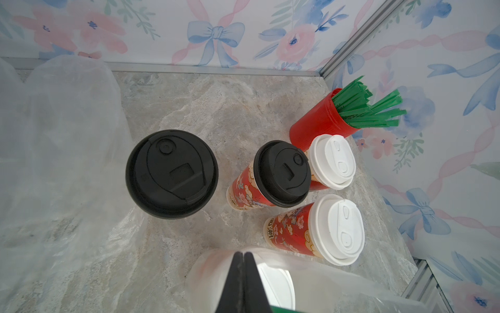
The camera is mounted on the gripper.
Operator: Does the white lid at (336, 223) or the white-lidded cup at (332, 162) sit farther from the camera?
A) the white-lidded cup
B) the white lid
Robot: A
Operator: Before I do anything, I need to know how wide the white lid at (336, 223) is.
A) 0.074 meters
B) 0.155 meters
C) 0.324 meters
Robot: A
